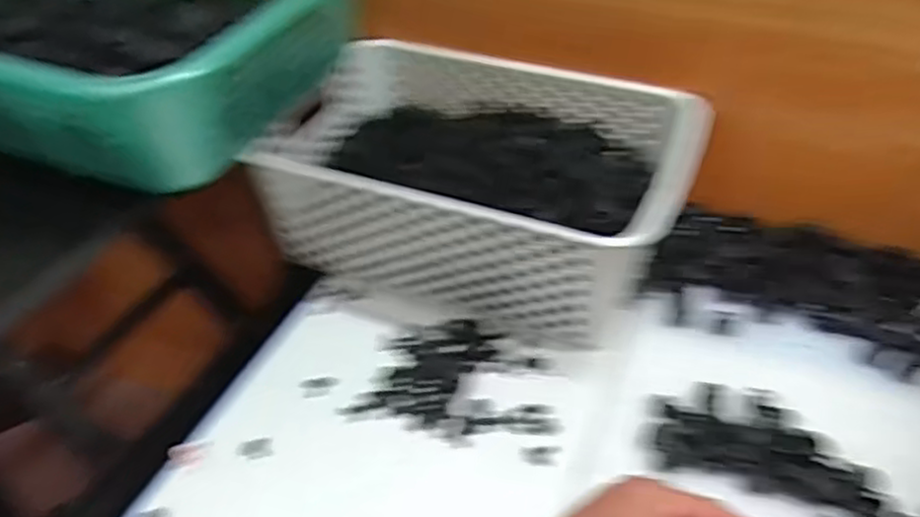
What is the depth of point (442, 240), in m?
0.544
